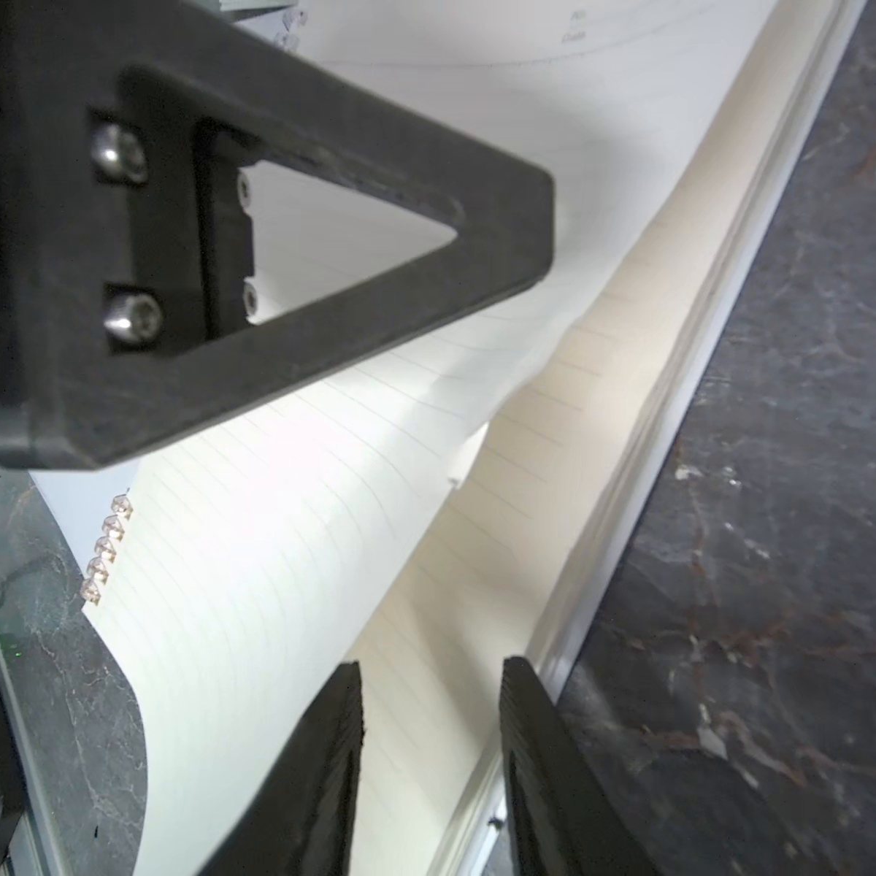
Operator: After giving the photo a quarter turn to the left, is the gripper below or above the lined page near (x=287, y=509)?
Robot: above
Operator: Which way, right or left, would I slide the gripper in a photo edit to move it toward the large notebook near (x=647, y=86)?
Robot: right
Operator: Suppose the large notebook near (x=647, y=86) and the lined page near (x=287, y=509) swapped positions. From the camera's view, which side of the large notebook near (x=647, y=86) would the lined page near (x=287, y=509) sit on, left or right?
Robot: right
